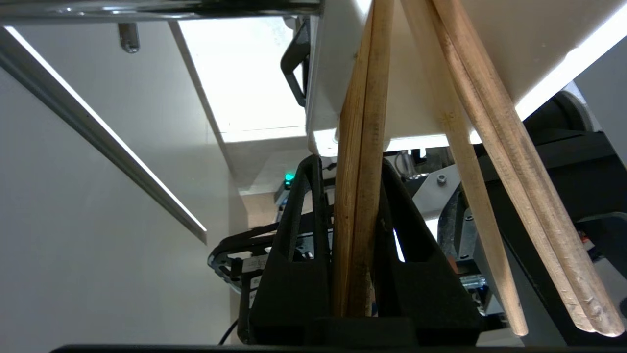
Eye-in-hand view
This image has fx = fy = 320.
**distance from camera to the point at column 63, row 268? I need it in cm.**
Roughly 27.1 centimetres from the viewpoint.

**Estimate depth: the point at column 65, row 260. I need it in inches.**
Depth: 10.8 inches.

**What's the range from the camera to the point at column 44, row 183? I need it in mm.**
Estimated at 260 millimetres.

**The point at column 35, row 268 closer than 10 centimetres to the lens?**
no

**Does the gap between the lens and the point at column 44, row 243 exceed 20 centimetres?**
yes

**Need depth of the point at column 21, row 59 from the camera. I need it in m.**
It's about 0.251 metres away.

